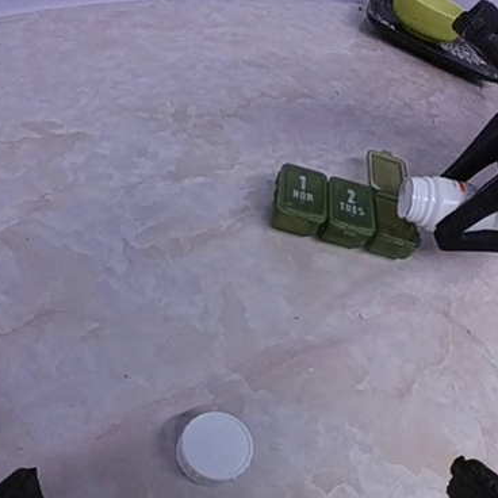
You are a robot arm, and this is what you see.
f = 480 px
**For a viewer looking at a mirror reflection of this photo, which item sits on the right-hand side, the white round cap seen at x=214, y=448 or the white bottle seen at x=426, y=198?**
The white round cap

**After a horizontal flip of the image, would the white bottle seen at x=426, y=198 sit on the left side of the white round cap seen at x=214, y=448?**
Yes

